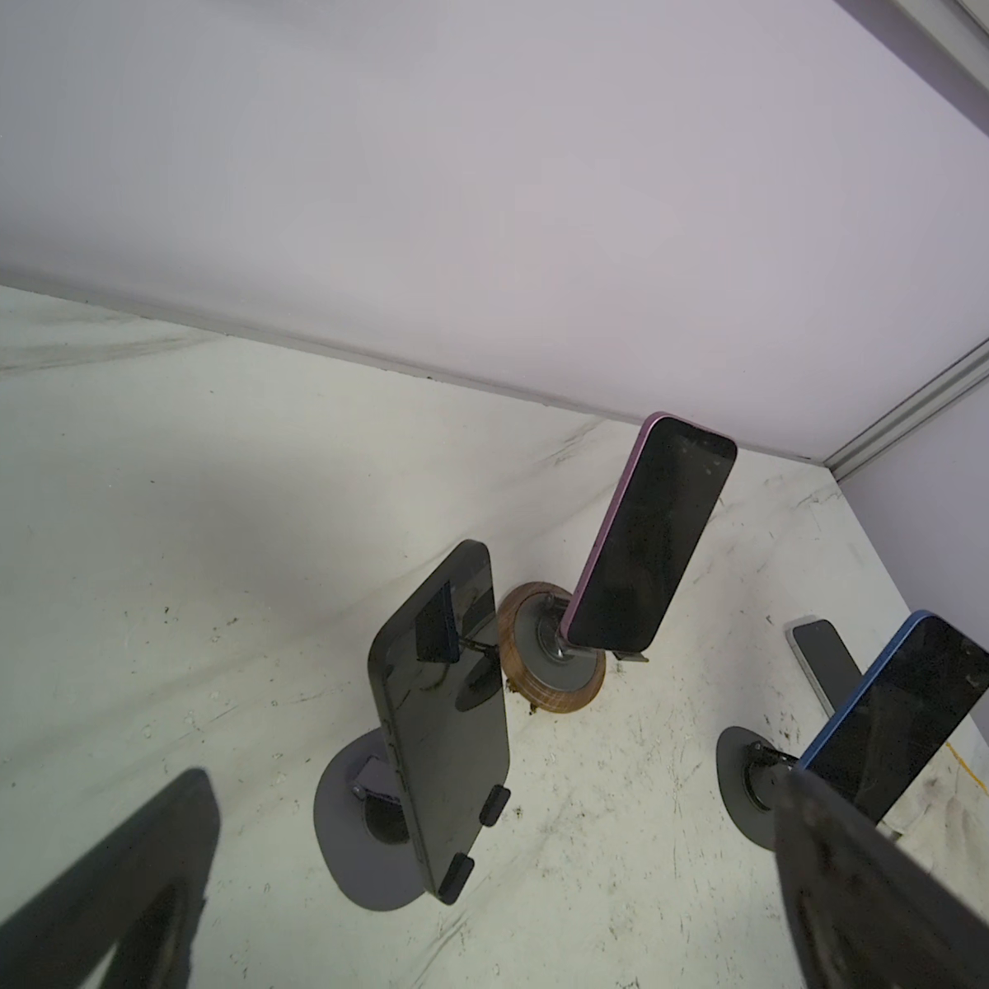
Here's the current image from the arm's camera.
**Question:** For this image, determine the depth of the purple-cased phone. (in millimetres) Just the number.
**Answer:** 315

**Question:** Where does the purple-cased phone sit laterally compared with the fingertips in millimetres? Just the number. Use signs: + is right.
**Answer:** 89

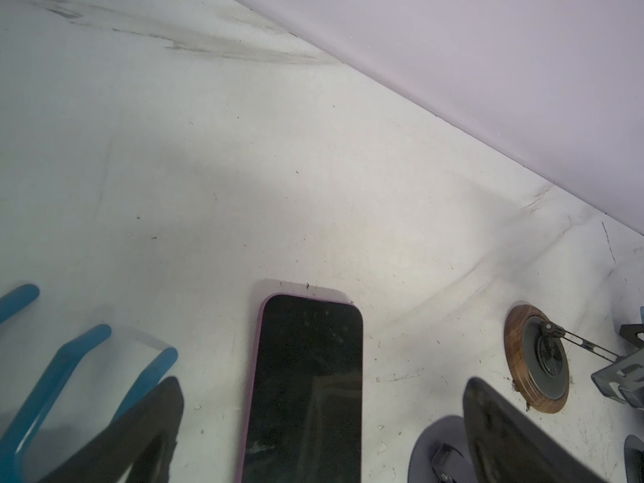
**Question:** For this image, determine the depth of the purple-edged phone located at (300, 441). (in millimetres) Just the number.
**Answer:** 154

**Question:** Where does the purple-edged phone sit laterally compared with the fingertips in millimetres? Just the number. Count right as positive.
**Answer:** -14

